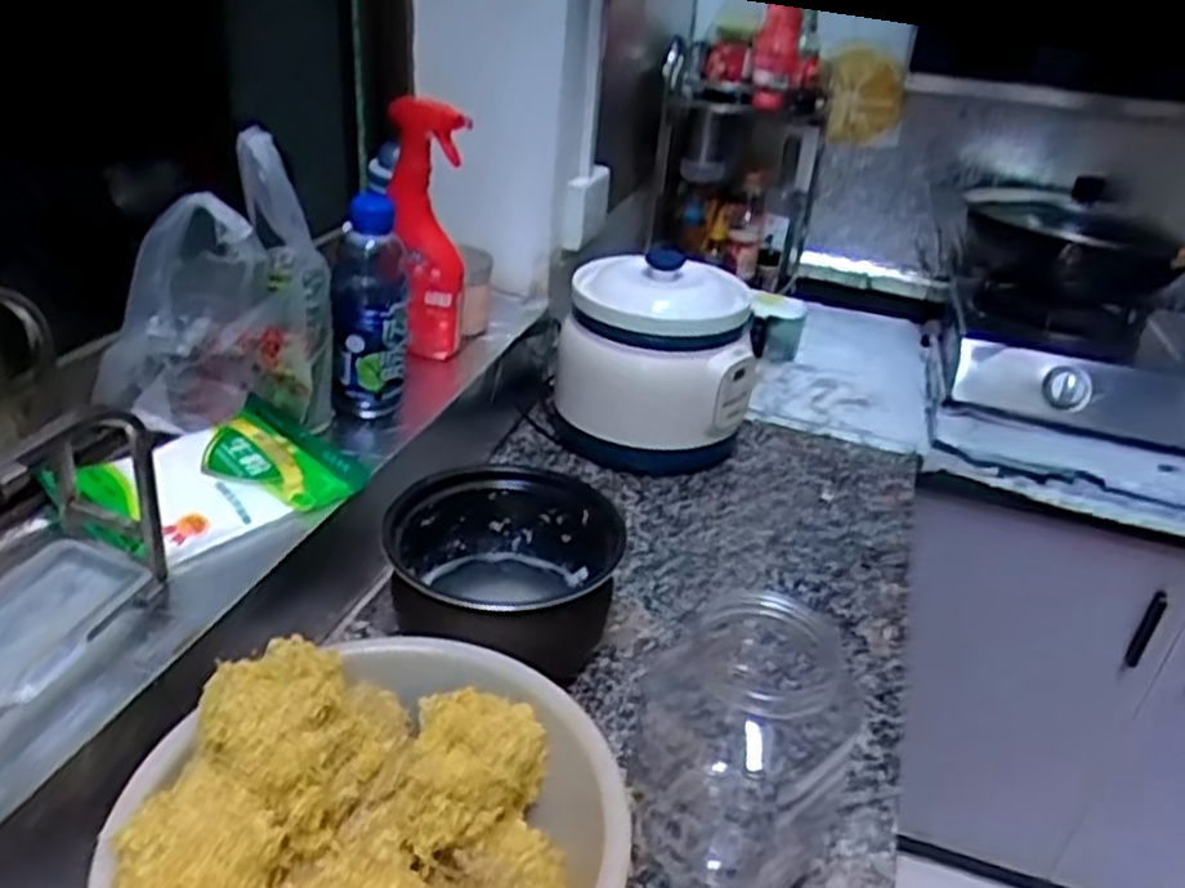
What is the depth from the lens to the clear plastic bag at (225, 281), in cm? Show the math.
Opposite edges: (239, 136), (239, 410)
Physical size across the view: about 23.0 cm
Apparent size = 410 - 136 = 274 px
Focal length: about 900 px
Depth = focal length * physical size / apparent size = 900 * 23.0 / 274 = 75.5 cm
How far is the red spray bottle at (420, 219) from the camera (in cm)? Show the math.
Opposite edges: (430, 98), (430, 360)
Physical size across the view: about 27.4 cm
Apparent size = 360 - 98 = 262 px
Depth = focal length * physical size / apparent size = 900 * 27.4 / 262 = 94.1 cm
